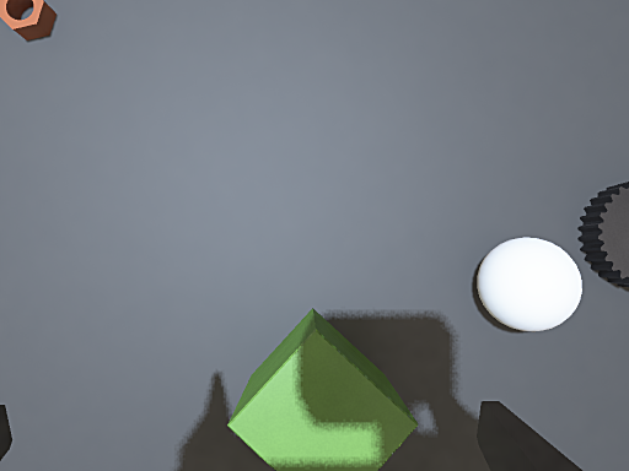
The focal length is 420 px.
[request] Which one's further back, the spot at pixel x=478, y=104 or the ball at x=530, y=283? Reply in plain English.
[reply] Of the spot at pixel x=478, y=104 and the ball at x=530, y=283, the one farther from the camera is the spot at pixel x=478, y=104.
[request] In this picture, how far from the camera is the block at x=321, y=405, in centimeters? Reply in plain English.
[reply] The range from the camera to the block at x=321, y=405 is 13.6 cm.
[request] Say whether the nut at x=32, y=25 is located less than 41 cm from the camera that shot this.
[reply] Yes
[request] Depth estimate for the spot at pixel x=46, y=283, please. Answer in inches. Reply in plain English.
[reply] From where the picture was taken, the spot at pixel x=46, y=283 is about 7.8 in away.
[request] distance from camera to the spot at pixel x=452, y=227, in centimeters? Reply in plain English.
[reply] In this image, the depth of the spot at pixel x=452, y=227 is roughly 20.2 cm.
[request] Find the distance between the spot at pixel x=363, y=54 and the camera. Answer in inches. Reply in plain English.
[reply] The estimated depth of the spot at pixel x=363, y=54 from the camera is 8.1 in.
